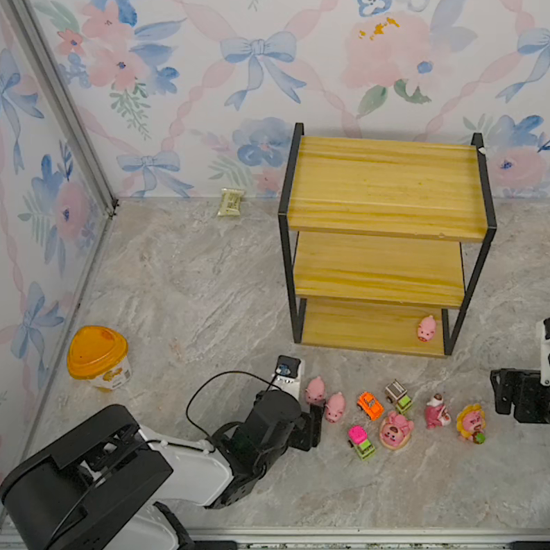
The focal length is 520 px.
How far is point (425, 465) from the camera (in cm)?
85.3
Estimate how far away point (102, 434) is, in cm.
48.8
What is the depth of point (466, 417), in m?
0.853
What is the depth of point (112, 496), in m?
0.450
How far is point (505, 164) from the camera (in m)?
1.188
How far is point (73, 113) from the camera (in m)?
1.052
